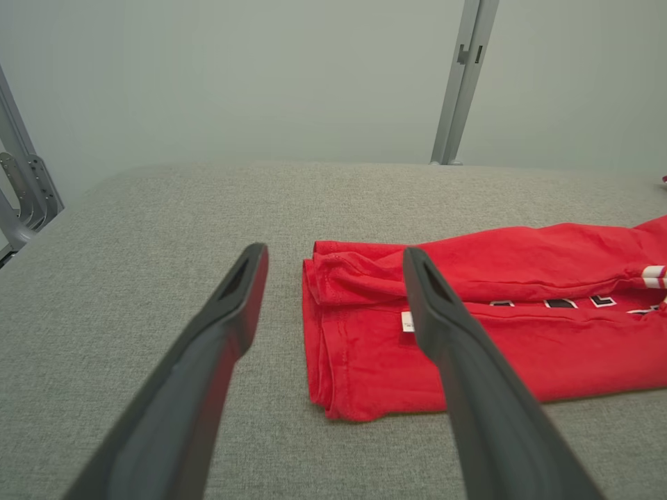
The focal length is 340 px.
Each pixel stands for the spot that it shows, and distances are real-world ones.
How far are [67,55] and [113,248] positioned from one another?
0.597 meters

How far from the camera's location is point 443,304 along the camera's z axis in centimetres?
8.1

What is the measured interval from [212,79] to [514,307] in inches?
27.33

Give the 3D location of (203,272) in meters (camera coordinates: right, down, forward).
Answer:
(-0.111, 0.019, 0.286)

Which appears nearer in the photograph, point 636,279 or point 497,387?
point 497,387

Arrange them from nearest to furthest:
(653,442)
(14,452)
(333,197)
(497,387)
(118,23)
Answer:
(497,387) → (14,452) → (653,442) → (333,197) → (118,23)

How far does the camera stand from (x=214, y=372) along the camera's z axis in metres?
0.068

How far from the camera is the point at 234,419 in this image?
200 millimetres

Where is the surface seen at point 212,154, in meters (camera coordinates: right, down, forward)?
(-0.281, -0.223, 0.772)

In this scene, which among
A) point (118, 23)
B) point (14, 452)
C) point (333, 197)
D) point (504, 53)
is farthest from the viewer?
point (504, 53)

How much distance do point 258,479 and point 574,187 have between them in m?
0.506

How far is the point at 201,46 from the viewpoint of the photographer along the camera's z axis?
25.24 inches

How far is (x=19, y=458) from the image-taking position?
0.577 feet

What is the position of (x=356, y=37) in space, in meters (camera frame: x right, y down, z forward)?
(0.045, -0.421, 0.652)

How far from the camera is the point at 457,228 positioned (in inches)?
13.75

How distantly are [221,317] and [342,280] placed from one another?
0.173 meters

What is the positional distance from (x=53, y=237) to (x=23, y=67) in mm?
578

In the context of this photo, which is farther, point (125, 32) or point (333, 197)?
point (125, 32)

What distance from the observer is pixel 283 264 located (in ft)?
0.974

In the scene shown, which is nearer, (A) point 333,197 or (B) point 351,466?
(B) point 351,466

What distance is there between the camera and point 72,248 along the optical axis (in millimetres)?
315

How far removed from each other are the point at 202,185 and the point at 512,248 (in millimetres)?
344

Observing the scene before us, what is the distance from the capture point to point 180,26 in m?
0.618
